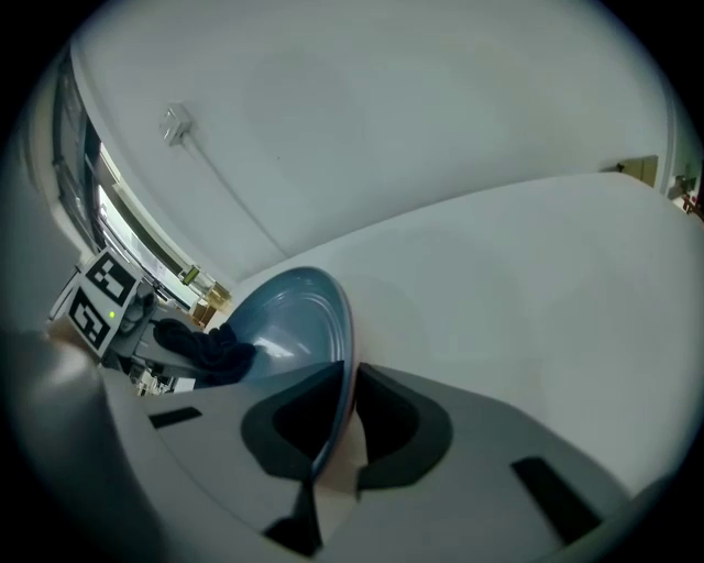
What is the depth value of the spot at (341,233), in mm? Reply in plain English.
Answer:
Close to 428mm.
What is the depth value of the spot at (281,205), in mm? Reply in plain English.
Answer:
379mm, roughly.
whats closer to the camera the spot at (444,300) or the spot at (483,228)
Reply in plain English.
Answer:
The spot at (444,300) is in front.
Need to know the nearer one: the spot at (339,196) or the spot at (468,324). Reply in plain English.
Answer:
Pretty sure it's the spot at (468,324).
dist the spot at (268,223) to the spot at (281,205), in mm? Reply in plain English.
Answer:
Around 72mm.
